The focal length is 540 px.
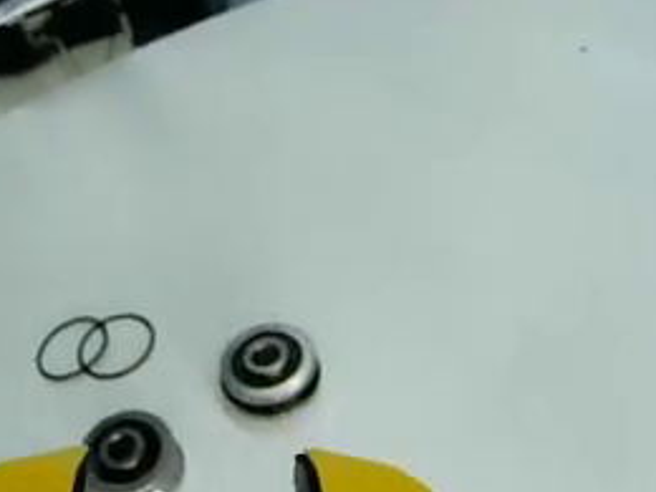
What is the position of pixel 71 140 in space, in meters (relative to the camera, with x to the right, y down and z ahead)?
(-0.243, -0.100, 0.459)

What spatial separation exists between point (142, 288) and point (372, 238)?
134mm

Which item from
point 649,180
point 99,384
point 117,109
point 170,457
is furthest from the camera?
point 117,109

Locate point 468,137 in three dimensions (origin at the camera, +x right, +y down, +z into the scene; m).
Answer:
(0.103, -0.075, 0.372)

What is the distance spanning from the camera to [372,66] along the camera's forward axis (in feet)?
1.592

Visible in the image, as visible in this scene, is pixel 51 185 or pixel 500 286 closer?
pixel 500 286

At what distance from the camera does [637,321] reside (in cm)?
23.3

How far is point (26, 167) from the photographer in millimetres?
432

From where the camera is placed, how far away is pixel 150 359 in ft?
0.827

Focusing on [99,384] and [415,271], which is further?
[415,271]

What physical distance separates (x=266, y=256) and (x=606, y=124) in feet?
0.907

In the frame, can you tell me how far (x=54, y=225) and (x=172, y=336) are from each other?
0.525ft

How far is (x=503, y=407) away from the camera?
0.699ft

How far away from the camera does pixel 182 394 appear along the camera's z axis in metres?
0.234

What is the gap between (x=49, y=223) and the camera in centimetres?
35.4

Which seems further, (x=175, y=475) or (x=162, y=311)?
(x=162, y=311)

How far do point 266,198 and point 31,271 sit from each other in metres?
0.165

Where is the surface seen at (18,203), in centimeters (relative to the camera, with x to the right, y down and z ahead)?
(-25.1, -3.2, 38.2)

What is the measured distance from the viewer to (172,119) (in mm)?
459

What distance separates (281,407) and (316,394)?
2.1cm

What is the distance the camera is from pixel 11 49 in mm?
3223

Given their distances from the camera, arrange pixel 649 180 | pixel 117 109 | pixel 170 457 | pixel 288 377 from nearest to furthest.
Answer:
pixel 170 457, pixel 288 377, pixel 649 180, pixel 117 109

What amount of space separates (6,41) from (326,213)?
12.994 ft
